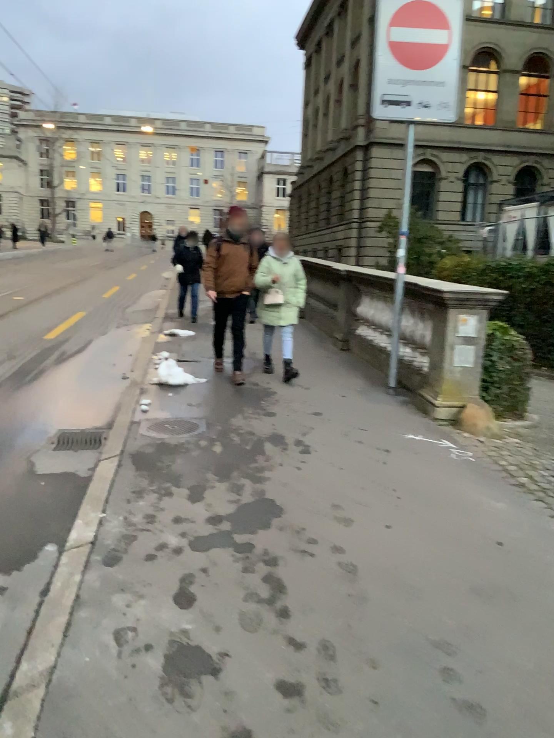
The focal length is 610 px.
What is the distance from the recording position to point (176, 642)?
2.22 m

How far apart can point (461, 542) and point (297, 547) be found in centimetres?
82

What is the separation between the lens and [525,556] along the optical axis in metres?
2.91

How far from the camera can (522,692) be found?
6.63 feet

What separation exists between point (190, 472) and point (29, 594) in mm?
1303

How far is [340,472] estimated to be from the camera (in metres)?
3.82

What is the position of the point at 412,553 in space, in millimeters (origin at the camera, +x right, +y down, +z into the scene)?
(643, 906, 2887)

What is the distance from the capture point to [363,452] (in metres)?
4.18

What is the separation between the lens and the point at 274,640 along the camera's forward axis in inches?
88.7

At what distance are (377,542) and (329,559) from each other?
31cm

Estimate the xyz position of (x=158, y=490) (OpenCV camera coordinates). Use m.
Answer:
(-0.67, 0.74, 3.51)

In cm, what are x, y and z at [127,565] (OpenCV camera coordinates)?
(-66, 91, 273)

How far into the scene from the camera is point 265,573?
8.80 ft

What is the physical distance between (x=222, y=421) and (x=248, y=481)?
1.14 m

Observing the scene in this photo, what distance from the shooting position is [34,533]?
10.3 feet

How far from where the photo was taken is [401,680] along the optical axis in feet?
6.78

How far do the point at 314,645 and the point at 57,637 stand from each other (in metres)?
0.94
